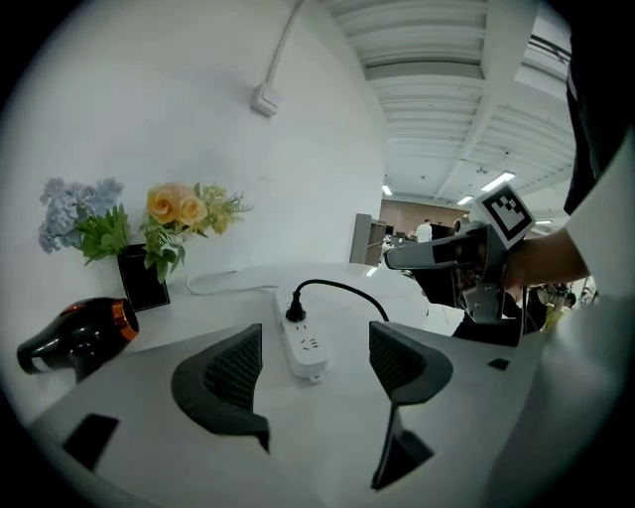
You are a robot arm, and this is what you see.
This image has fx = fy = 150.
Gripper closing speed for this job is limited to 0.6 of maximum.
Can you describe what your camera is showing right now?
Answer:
My gripper's two dark fingers are in front of a white power strip with a black plug in it, with a black and orange hair dryer and a dark vase of flowers to the left, and another gripper-like device held by a person on the right.
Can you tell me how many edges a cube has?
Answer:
A cube has 12 edges.
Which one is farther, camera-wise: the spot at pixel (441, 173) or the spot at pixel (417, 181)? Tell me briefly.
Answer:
The spot at pixel (417, 181) is deeper.
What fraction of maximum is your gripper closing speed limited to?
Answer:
0.6 of maximum
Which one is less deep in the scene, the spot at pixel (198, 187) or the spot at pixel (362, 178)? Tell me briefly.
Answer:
Looks like the spot at pixel (198, 187).
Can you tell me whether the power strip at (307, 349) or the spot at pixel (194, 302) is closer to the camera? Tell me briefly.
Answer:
The power strip at (307, 349) is in front.
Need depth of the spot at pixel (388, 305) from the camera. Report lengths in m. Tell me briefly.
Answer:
It's 0.389m away.
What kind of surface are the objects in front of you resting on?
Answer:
A white tabletop
